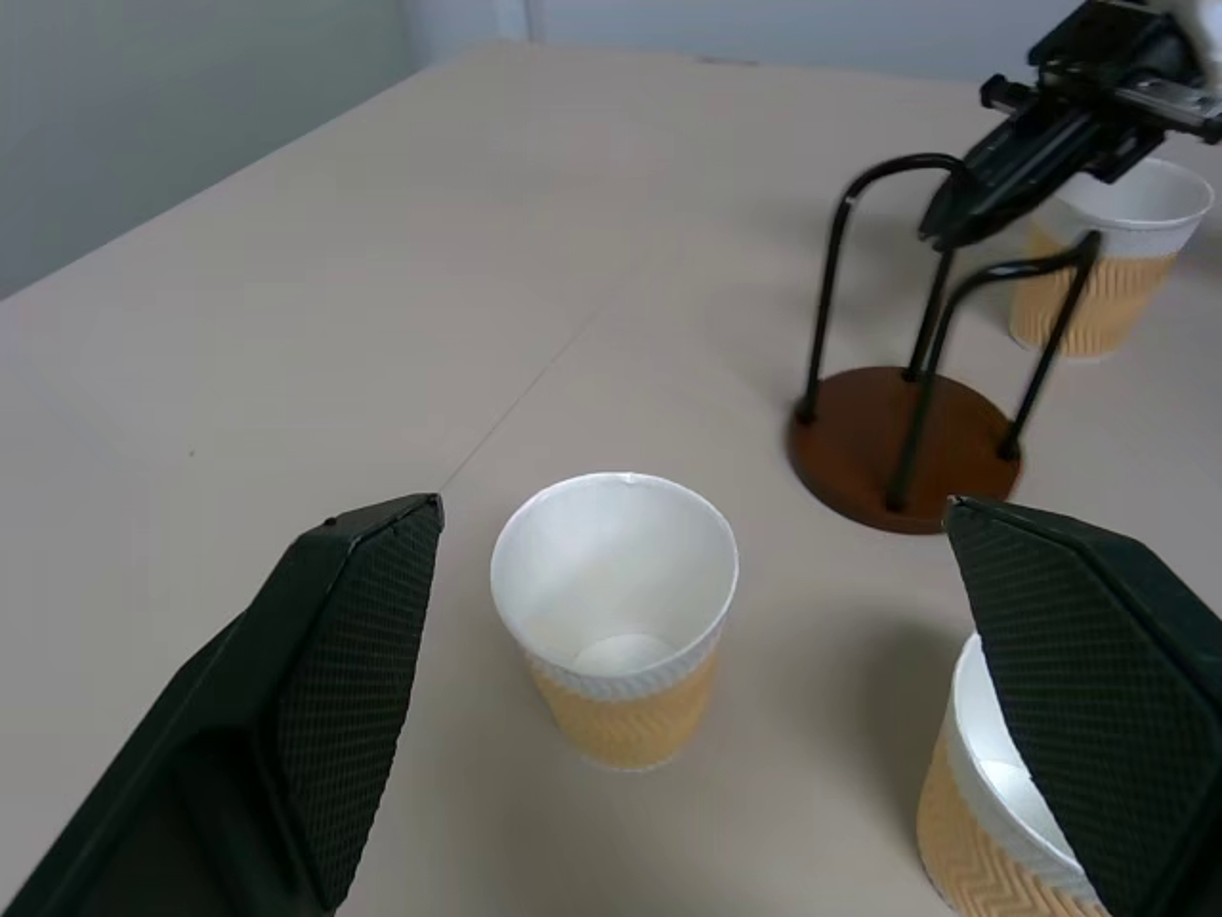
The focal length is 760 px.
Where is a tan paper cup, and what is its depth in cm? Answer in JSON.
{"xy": [613, 564], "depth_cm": 25.5}
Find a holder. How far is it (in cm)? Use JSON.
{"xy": [909, 457], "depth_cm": 30.6}
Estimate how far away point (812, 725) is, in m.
0.261
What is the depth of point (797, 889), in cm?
22.7
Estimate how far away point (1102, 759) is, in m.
0.071
